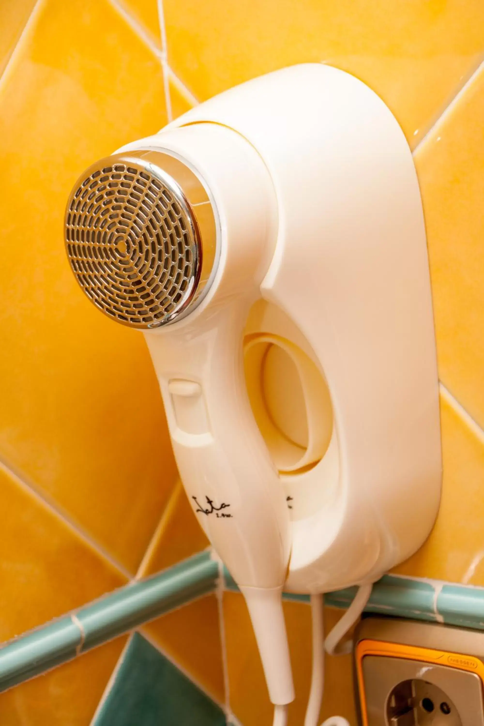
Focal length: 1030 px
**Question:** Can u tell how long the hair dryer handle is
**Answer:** approximately 0.11 m

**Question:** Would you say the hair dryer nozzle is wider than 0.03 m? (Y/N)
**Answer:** Y

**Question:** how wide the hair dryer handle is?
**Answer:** approximately 0.04 m

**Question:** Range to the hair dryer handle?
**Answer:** approximately 0.43 m

